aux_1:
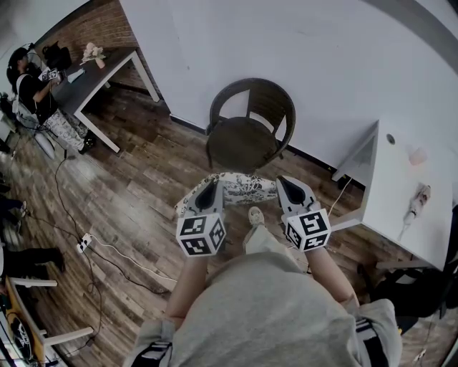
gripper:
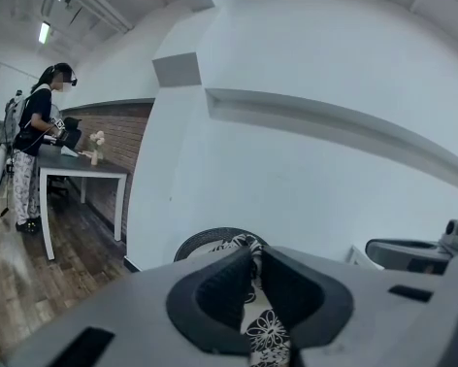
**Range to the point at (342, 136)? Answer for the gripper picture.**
67.7 cm.

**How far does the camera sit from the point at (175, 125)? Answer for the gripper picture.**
87.4 cm.

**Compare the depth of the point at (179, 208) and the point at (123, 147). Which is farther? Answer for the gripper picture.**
The point at (123, 147).

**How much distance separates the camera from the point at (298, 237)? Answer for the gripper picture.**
78.0 cm.

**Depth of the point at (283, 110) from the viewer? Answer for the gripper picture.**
79.8 cm.

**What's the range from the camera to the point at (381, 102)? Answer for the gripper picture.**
45.6 cm.

